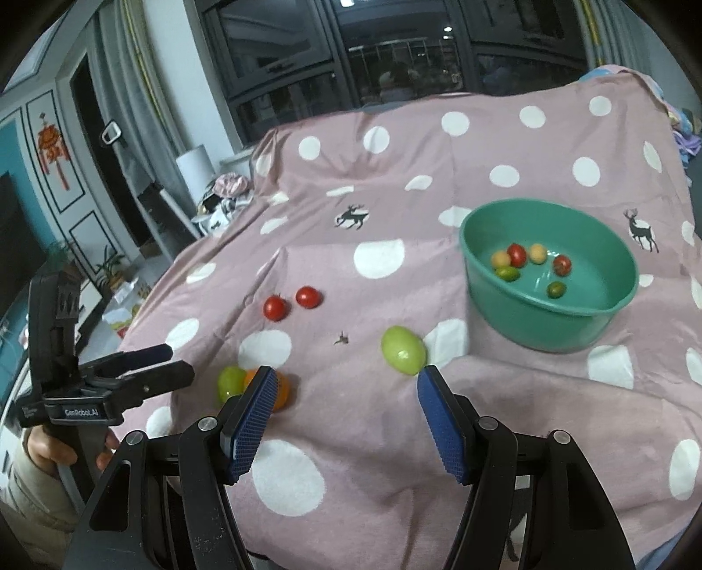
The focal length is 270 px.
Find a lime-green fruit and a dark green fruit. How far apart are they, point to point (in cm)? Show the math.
Lime-green fruit: pixel (403, 349), depth ≈ 22.7 cm
Dark green fruit: pixel (556, 290), depth ≈ 23.8 cm
Difference across the image ≈ 19.4 cm
Depth difference = 23.8 − 22.7 = 1.1 cm
Total distance = √(difference across the image² + depth difference²) = √(19.4² + 1.1²) = 19.4 cm
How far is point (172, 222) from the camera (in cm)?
121.9
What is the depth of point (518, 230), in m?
0.301
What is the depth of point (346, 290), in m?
0.349
